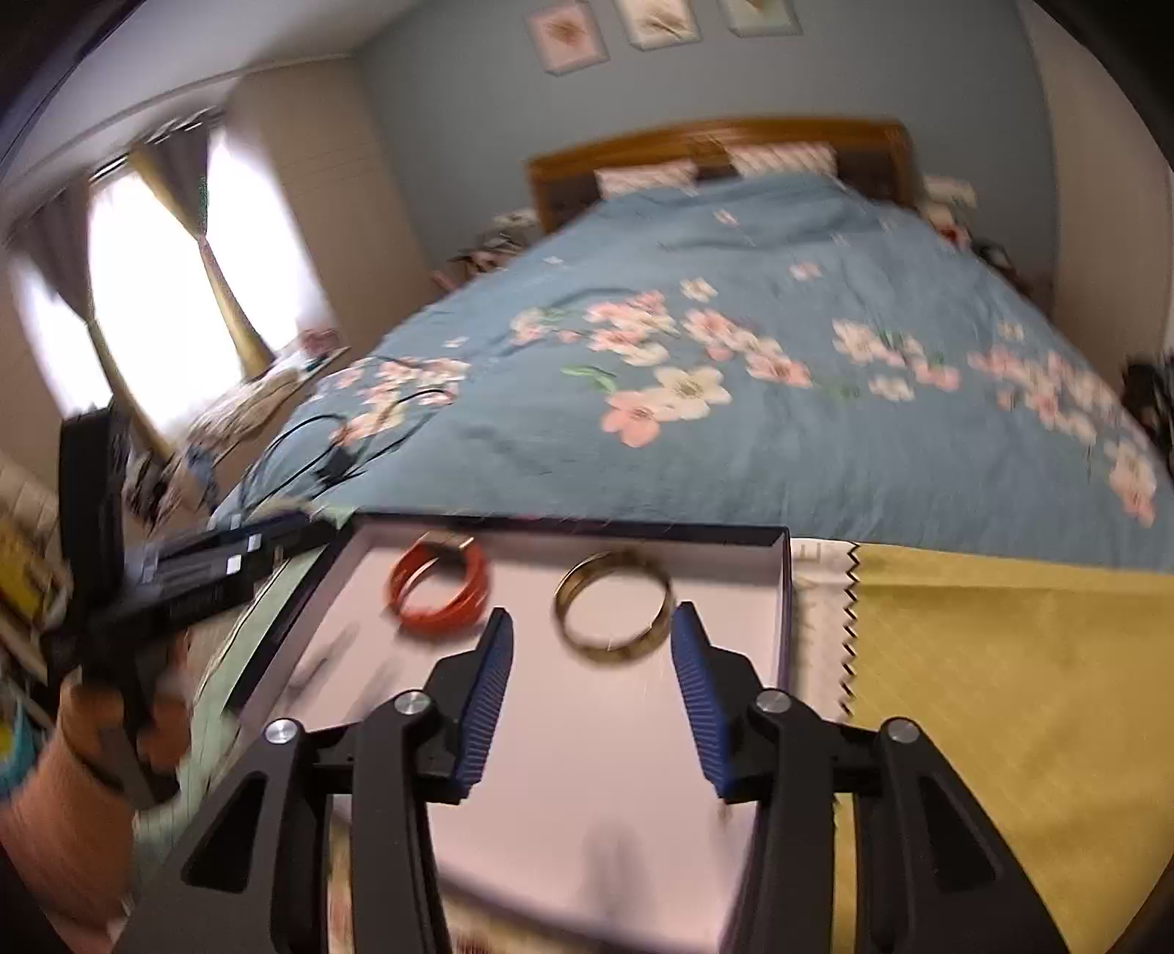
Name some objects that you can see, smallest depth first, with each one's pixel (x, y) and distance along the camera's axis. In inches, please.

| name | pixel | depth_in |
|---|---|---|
| white tray | [593, 812] | 6.1 |
| red ring | [468, 606] | 9.4 |
| gold ring | [595, 567] | 9.6 |
| blue floral bedspread | [803, 353] | 21.5 |
| pillow | [749, 161] | 52.2 |
| pillow | [615, 183] | 63.3 |

